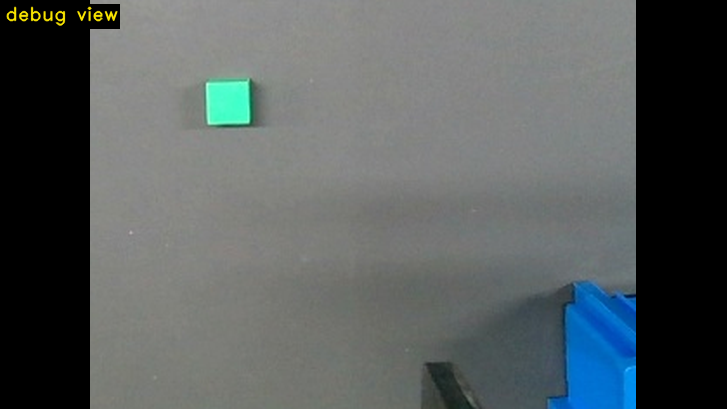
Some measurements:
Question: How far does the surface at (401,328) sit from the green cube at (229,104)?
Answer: 26.2 cm

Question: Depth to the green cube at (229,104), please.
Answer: 56.3 cm

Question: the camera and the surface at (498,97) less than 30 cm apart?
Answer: No

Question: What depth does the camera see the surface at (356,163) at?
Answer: 60.0 cm

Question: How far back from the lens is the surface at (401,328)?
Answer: 64.6 cm

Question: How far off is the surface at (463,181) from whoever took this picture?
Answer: 61.6 cm

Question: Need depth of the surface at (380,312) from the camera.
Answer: 63.9 cm

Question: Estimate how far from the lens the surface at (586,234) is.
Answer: 64.3 cm

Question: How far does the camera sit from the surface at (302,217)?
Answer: 60.8 cm

